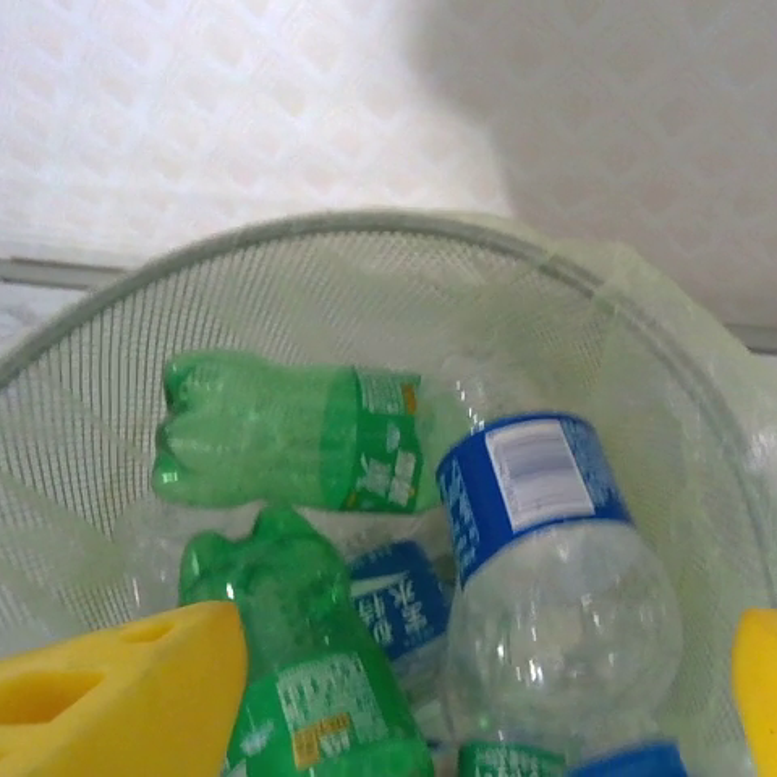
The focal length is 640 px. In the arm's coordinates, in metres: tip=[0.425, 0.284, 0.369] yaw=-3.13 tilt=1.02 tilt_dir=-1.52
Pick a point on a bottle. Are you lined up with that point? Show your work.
Bottle: at (321, 436)
Where the gripper would land if lowered straight down: (512, 723)
Error right in the image: about -0.070 m
Error up in the image: about 0.096 m
Image right, in the arm's axes = (cos(yaw), sin(yaw)) = (cos(-3.13), sin(-3.13)) = (-1.000, -0.012)
Image up, in the arm's axes = (-sin(yaw), cos(yaw)) = (0.012, -1.000)
Move = error right * image right + error up * image up = -0.070 * (-1.000, -0.012) + 0.096 * (0.012, -1.000) = (0.071, -0.095) m
Target = tip + move = (0.425, 0.284) + (0.071, -0.095) = (0.496, 0.189) m
Length of the move = sqrt(0.071^2 + (-0.095)^2) = 0.119 m
Lined up (within 0.02 m)? 0.119 >= 0.02, so no
